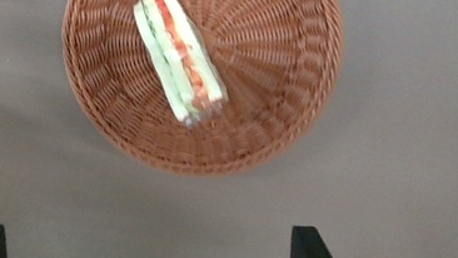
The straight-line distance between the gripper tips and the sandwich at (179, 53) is 320 millimeters.
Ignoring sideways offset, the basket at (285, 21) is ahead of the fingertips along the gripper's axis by 391 millimeters.
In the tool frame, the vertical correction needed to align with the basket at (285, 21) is 51 millimeters up.
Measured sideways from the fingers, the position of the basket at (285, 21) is 123 millimeters right.
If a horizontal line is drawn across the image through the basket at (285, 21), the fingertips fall below it.
